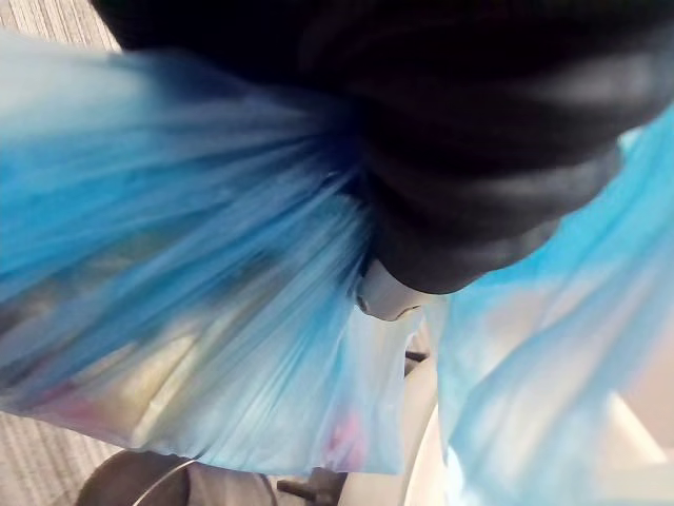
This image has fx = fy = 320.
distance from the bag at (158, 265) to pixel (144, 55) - 5 cm
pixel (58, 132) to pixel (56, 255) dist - 3 cm
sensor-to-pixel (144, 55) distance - 7 cm
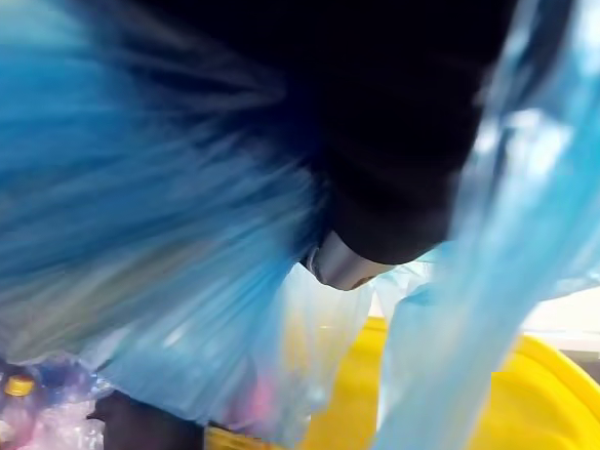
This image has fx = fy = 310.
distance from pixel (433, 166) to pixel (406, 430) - 10 cm
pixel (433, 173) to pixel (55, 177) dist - 8 cm
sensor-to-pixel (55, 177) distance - 7 cm
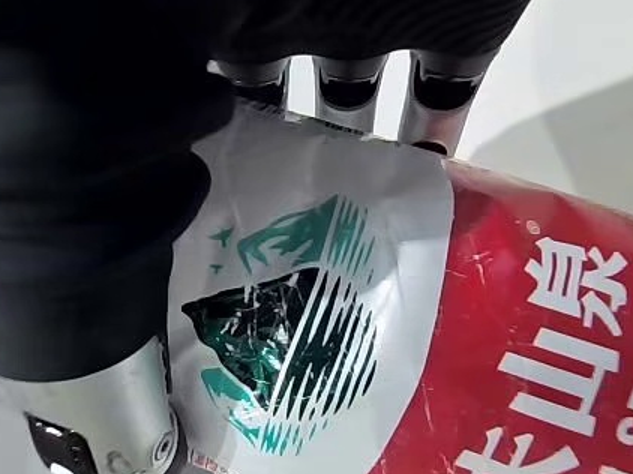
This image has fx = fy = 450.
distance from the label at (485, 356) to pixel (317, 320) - 3 cm
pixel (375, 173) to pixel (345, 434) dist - 5 cm
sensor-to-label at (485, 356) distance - 7 cm
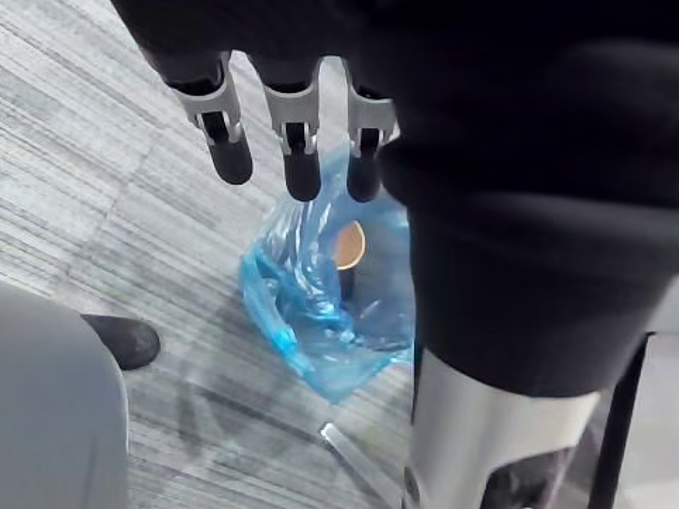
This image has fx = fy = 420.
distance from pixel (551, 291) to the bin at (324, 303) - 37 cm
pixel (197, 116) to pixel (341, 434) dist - 62 cm
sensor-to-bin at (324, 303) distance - 43 cm
